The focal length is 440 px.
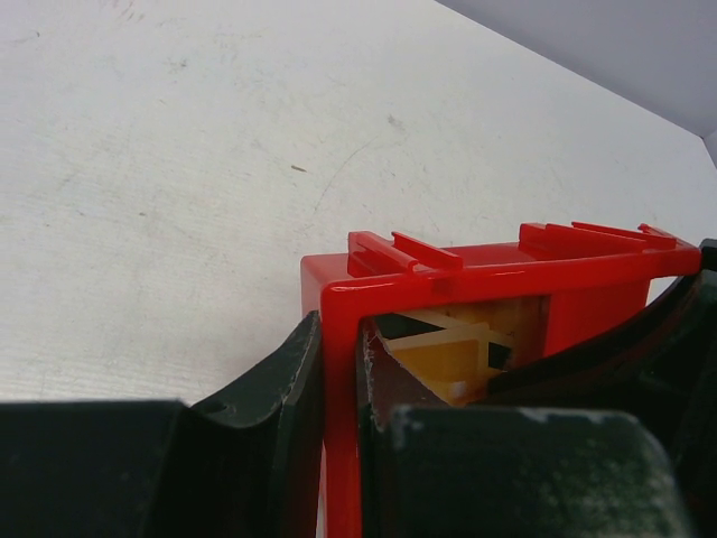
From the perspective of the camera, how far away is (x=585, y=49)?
2.146ft

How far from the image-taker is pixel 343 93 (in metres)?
0.416

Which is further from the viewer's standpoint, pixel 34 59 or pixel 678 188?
pixel 678 188

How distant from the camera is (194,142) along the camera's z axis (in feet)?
1.057

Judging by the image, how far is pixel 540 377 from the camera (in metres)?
0.179

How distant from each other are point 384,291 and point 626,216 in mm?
534

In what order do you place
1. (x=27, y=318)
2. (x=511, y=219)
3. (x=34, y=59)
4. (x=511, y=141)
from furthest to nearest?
(x=511, y=141)
(x=511, y=219)
(x=34, y=59)
(x=27, y=318)

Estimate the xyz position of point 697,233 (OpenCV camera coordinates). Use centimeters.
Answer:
(46.8, -5.5, 59.7)

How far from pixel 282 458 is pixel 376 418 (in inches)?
0.64

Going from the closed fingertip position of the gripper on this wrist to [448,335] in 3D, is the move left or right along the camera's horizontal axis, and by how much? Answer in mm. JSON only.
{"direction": "right", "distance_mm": 45}

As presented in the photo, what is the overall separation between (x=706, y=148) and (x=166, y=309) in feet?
3.074

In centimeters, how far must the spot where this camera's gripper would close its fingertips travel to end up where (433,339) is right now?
5.7

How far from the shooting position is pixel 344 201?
0.357m

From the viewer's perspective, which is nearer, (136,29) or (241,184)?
(241,184)

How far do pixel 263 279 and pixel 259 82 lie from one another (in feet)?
0.614

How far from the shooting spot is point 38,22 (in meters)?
0.311

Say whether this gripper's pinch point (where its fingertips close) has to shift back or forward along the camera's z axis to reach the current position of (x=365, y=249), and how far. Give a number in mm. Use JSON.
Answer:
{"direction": "forward", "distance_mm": 21}

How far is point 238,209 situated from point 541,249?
0.204 m

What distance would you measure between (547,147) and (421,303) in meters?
0.485

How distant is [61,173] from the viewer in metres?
0.271

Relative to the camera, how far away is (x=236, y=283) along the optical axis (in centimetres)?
28.8

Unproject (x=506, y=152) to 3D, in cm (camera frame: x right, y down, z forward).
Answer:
(16.7, -13.4, 48.8)

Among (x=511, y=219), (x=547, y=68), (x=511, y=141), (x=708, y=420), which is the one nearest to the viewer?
(x=708, y=420)

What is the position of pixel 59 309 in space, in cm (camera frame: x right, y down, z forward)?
(-16.1, 2.0, 23.8)

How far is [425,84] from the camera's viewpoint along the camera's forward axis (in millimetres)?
479

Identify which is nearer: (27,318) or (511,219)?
(27,318)

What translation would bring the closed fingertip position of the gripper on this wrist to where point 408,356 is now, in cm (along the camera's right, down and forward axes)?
(2.7, 1.8, 3.9)
